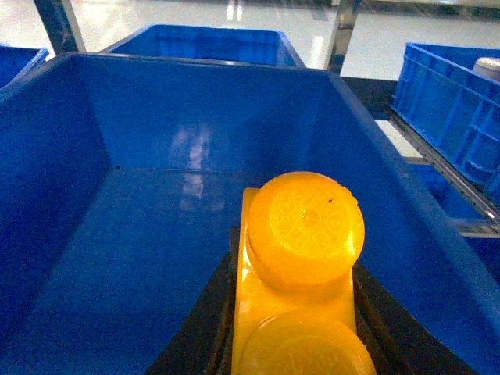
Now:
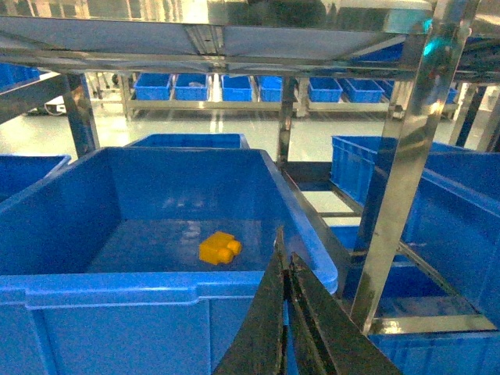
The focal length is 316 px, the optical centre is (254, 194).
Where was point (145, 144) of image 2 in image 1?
[143, 43]
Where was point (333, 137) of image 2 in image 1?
[409, 45]
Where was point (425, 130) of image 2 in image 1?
out of view
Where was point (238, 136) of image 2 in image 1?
[276, 35]
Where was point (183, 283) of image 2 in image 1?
out of view
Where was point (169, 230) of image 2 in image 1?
[180, 192]
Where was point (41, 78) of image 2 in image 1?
out of view
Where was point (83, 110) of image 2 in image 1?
out of view
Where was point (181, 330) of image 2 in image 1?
out of view
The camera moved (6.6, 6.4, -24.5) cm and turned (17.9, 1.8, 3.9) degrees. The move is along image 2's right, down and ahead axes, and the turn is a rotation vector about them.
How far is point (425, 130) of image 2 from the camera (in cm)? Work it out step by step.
Match in image 1: out of view, so can't triangulate
Depth by eye ≈ 31.6 cm
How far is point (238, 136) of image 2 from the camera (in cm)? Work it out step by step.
Match in image 1: (276, 35)
Lens distortion: small
Without the rotation = (276, 35) rotated by (-17.9, -1.8, -3.9) degrees = (258, 144)
Parallax in x = 258 − 238 = 20 px
Pixels from centre = 258 − 254 = 4 px
Depth = (focal length × move right − pixels from centre × move ahead) / parallax = (316 × 6.6 − 4 × (-24.5)) / 20 = (2085.6 − (-98)) / 20 = 2183.6 / 20 = 109.2 cm
